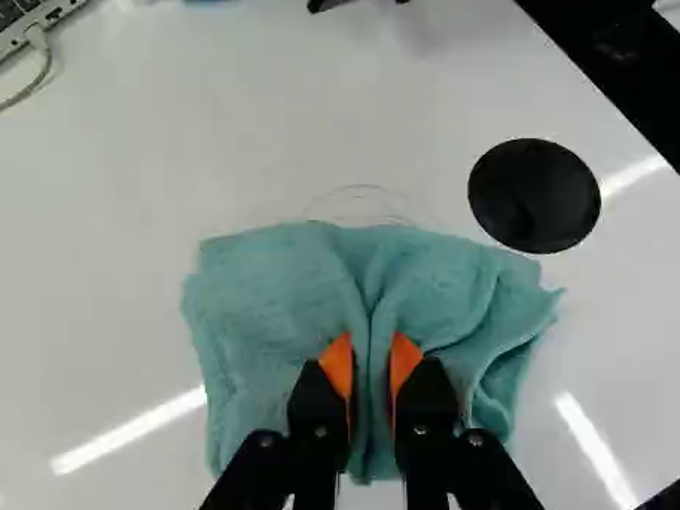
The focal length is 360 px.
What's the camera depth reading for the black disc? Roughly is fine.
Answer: 24 cm.
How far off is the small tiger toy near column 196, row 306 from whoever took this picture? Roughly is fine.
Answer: I can't tell, because I don't see any small tiger toy.
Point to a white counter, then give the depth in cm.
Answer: column 73, row 304, 25 cm
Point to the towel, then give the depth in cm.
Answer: column 268, row 296, 21 cm
